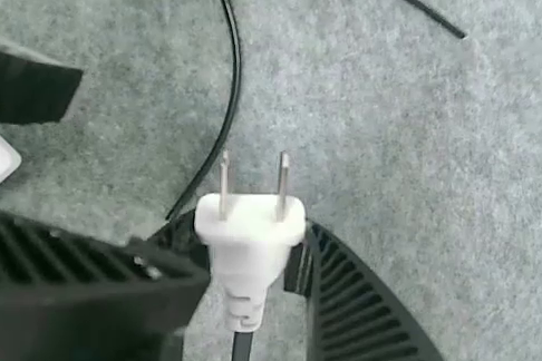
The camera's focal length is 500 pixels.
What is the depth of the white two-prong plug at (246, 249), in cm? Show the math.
Real span ≈ 2.3 cm
Endpoints: (194, 224), (284, 268)
Span in pixels = √((284 − 194)² + (268 − 224)²) = 100 px
Depth = focal length × real span ÷ span in pixels = 500 × 2.3 ÷ 100 = 11.5 cm
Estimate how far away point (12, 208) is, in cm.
20.6
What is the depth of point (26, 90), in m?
0.112
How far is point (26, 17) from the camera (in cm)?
20.3
